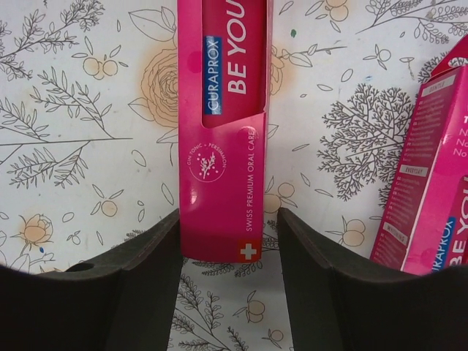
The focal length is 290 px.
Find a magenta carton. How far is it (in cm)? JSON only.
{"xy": [223, 131], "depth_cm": 11.0}
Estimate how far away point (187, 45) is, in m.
0.105
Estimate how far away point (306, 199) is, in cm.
15.1
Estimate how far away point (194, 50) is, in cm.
10.5
